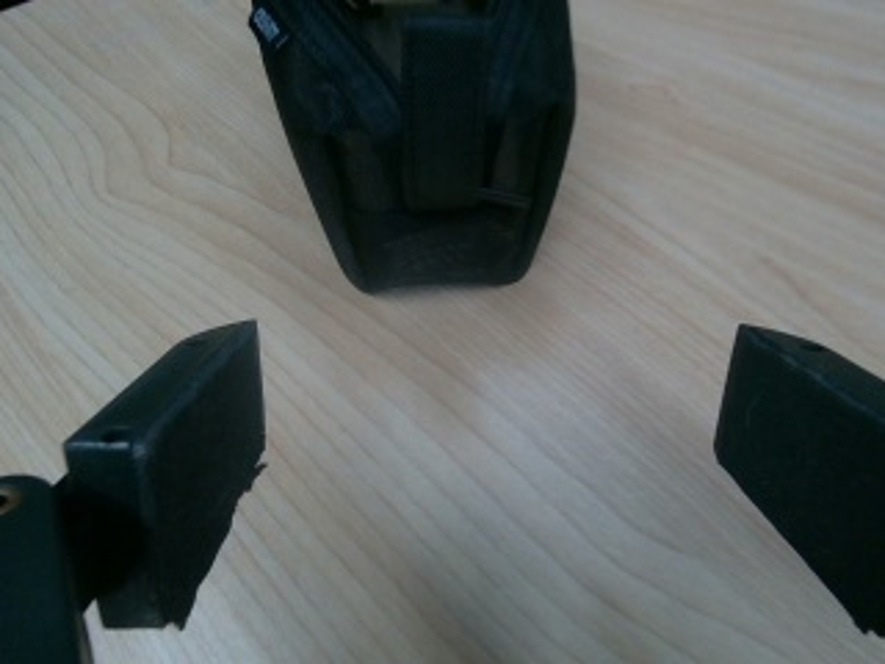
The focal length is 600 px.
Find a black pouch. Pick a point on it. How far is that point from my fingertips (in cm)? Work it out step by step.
Where the fingertips would meet: at (478, 366), depth ≈ 11.2 cm
Black pouch: at (424, 87), depth ≈ 12.6 cm
Forward = object depth - fingertip depth = 12.6 - 11.2 = 1.4 cm
Right of the fingertips ≈ -1.0 cm
Down from the fingertips ≈ -5.8 cm
Total distance = √(forward² + right² + down²) = √(1.4² + (-1.0)² + (-5.8)²) = 6.0 cm
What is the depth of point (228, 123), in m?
0.251
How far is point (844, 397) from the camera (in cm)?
7.3
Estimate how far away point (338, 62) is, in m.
0.142
